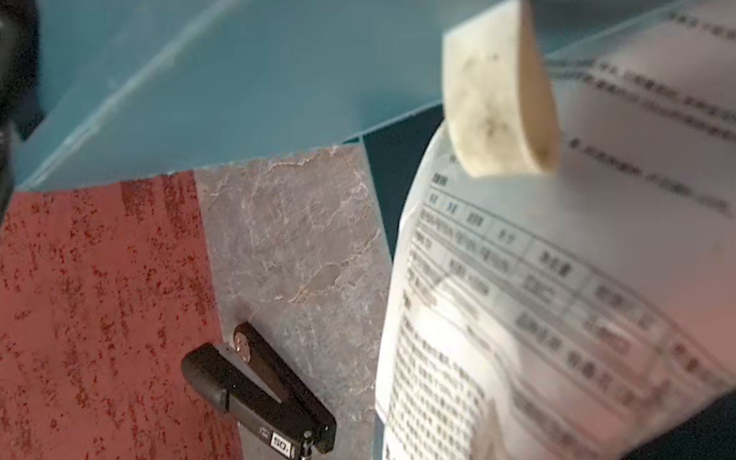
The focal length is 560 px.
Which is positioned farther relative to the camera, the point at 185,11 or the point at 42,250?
the point at 42,250

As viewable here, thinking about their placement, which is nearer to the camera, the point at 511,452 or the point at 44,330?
the point at 511,452

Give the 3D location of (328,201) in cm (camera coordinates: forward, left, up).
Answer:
(44.6, 2.6, 2.2)

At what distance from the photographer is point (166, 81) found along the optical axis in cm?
7.1

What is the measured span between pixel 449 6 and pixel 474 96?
0.011 metres

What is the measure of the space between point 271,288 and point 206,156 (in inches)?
16.44

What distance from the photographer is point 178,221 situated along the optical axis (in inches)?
27.21

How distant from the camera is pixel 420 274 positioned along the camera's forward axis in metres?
0.116

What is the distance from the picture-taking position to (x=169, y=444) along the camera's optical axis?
670 mm

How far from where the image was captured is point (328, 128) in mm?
124

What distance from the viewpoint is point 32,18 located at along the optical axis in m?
0.115

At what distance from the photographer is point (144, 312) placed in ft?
2.181

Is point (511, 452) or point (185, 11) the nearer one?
point (185, 11)

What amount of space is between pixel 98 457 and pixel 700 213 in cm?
66.6

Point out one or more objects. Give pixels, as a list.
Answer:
- white black-text seed packet [680,230]

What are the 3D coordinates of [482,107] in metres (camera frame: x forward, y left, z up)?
(0.072, -0.015, 0.015)

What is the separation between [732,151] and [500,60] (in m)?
0.039

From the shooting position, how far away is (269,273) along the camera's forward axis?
537 mm
